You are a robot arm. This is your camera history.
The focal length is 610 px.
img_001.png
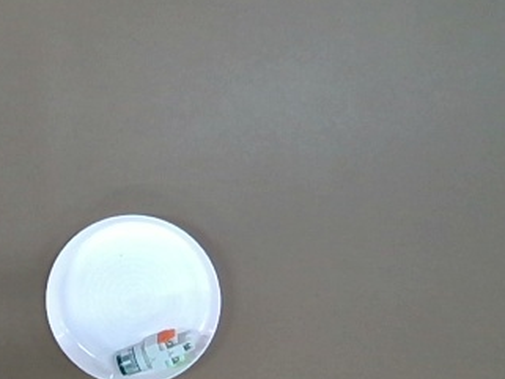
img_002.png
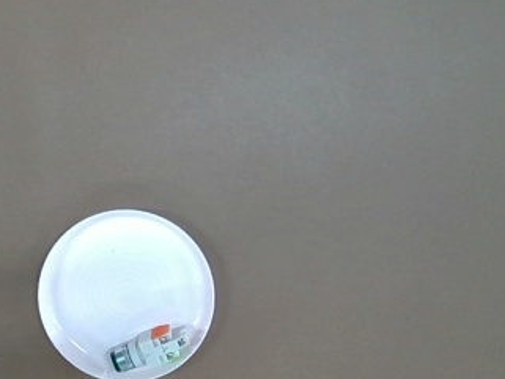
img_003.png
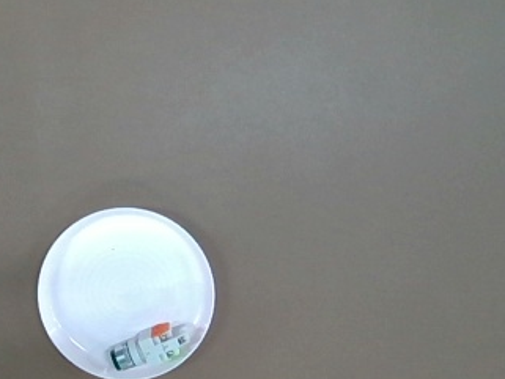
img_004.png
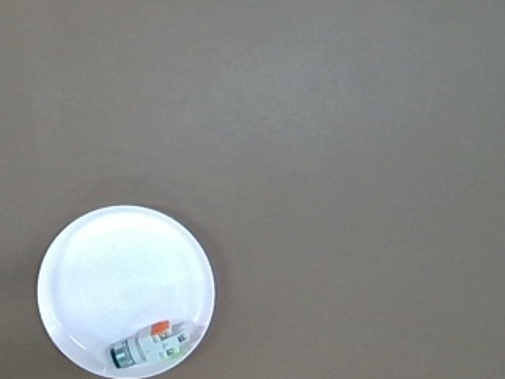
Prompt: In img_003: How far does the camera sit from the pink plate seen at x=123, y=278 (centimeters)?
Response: 62.3 cm

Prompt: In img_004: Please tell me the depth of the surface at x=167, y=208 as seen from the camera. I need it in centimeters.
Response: 63.1 cm

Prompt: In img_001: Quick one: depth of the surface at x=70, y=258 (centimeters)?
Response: 61.8 cm

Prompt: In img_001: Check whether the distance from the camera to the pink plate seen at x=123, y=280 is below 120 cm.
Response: yes

